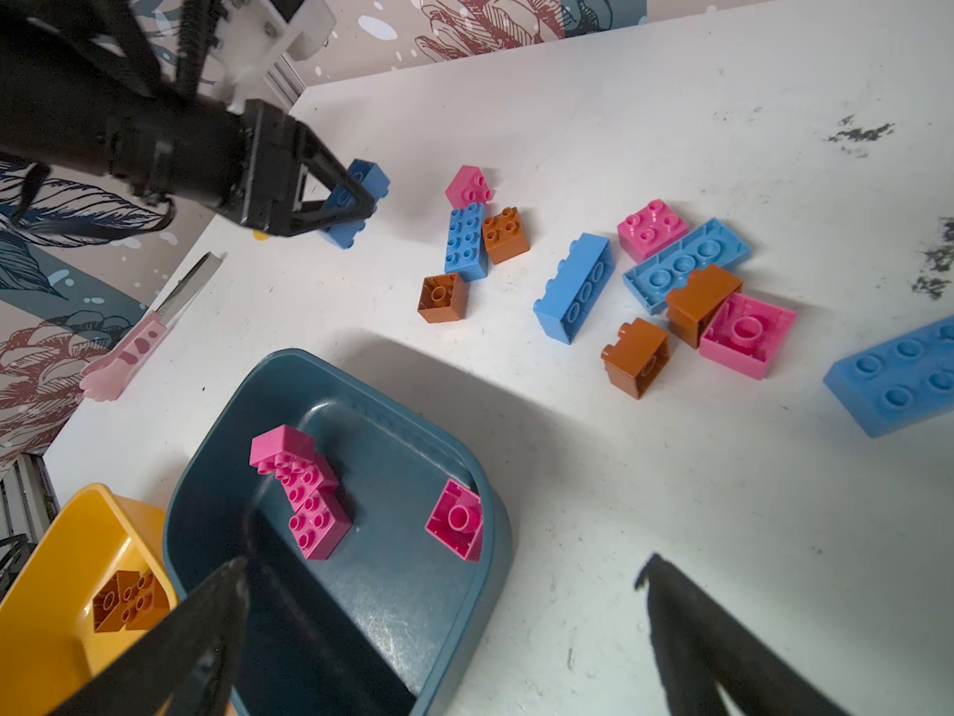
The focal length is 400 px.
Looking down the gripper's axis, the fingertips are behind the studs-up brown brick at pixel column 694, row 302 by 146 millimeters.
In the photo, the light blue brick at pixel column 709, row 244 is found to the right of the gripper.
In camera coordinates, the light blue brick at pixel column 709, row 244 has a depth of 253 millimeters.
Compared with the fingertips, the studs-up brown brick at pixel column 694, row 302 sits off to the side by 138 millimeters right.
